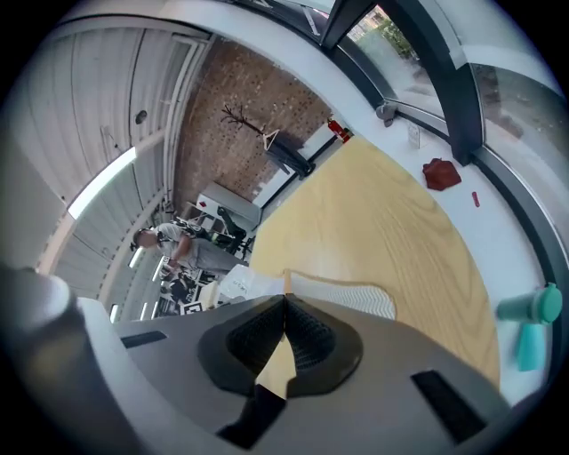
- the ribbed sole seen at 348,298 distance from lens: 176 mm.
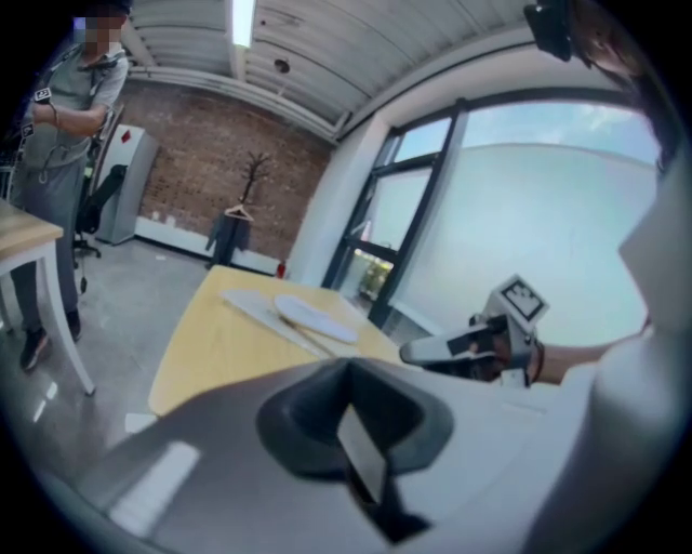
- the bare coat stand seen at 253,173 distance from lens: 1837 mm.
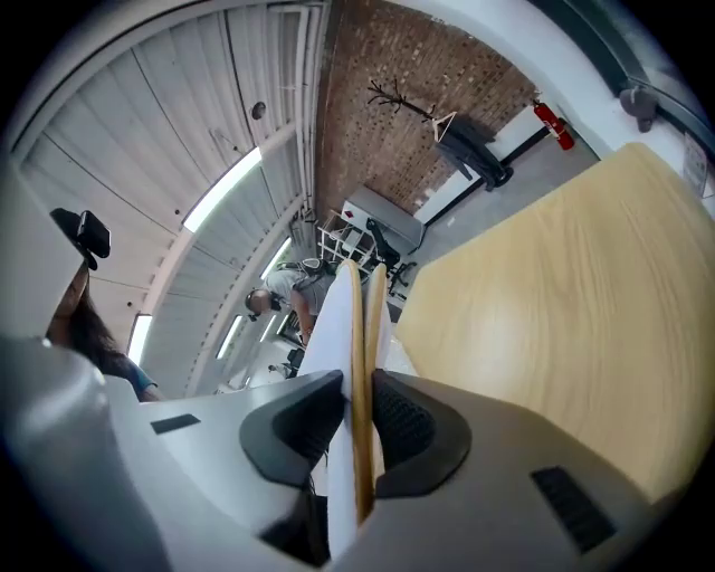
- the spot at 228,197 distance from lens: 1876 mm.
